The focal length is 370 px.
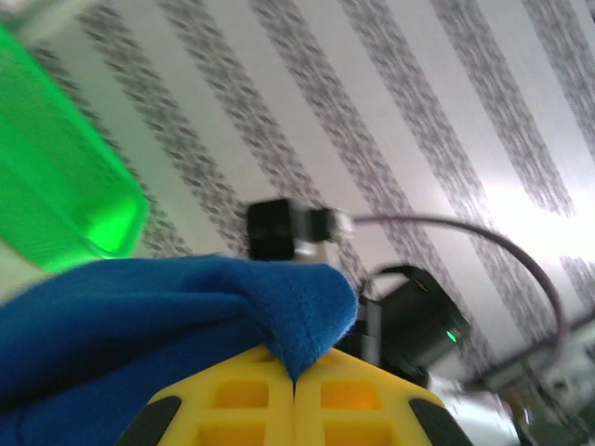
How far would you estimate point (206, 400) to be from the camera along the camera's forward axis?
64 mm

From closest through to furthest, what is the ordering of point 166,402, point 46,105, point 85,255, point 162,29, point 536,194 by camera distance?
point 166,402 → point 85,255 → point 46,105 → point 162,29 → point 536,194

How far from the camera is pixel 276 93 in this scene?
65.2cm

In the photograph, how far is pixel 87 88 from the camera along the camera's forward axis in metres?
0.65

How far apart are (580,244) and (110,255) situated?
835mm

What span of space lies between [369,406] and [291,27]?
0.68 meters

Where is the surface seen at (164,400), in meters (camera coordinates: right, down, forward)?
(-0.022, 0.030, 0.063)

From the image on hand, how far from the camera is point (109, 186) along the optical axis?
0.64m

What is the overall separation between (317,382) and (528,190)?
0.77 m

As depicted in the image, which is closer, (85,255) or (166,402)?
(166,402)

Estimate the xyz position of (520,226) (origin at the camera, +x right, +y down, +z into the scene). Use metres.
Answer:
(0.443, 0.000, 0.701)

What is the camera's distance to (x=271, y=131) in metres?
0.66

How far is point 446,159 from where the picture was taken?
2.218 ft

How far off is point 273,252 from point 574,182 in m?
0.72

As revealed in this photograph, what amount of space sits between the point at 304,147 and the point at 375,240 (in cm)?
22.1

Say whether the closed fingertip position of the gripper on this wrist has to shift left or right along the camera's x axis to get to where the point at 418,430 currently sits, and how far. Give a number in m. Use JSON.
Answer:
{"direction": "right", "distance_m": 0.019}

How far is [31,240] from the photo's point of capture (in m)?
0.44

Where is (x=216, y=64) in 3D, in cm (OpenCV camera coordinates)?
(-13.3, -28.5, 64.2)

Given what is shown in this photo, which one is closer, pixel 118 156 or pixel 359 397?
pixel 359 397

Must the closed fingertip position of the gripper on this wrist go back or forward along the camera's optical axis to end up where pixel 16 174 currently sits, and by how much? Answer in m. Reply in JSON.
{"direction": "forward", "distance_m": 0.290}

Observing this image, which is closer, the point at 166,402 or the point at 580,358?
the point at 166,402

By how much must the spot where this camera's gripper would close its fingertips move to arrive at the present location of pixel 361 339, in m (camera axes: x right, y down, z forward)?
(0.040, 0.033, 0.122)

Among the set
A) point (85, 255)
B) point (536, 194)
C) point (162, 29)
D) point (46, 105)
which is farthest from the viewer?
point (536, 194)

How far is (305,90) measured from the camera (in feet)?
2.14

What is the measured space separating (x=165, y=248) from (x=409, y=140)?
498 millimetres

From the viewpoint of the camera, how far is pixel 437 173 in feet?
2.23

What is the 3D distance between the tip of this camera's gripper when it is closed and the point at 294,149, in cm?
60.2
